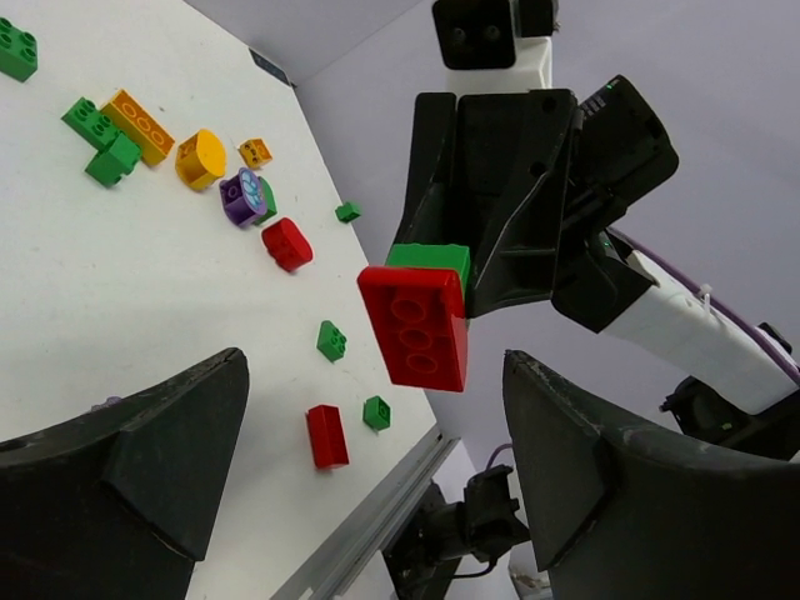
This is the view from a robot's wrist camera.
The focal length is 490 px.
Is the green brick at (x=26, y=65) positioned to the left or right of the gripper in this frame?
Answer: left
remaining gripper advance to the green brick at (x=26, y=65)? I need it in m.
Answer: 0.294 metres
